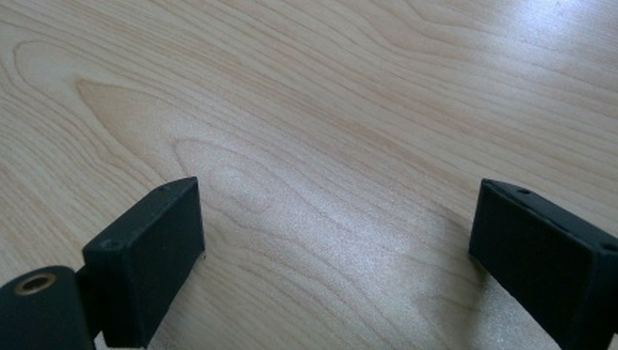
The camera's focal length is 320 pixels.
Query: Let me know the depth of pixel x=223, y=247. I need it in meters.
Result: Around 0.12 m
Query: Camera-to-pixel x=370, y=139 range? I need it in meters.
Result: Around 0.14 m
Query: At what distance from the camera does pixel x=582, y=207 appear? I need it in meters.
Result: Around 0.13 m
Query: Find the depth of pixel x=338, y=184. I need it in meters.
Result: Around 0.13 m
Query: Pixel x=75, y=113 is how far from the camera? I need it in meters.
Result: Around 0.15 m
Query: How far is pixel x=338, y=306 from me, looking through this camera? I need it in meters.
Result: Around 0.11 m
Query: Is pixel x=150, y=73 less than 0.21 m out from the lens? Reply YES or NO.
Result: YES
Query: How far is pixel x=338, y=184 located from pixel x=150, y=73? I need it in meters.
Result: Around 0.11 m
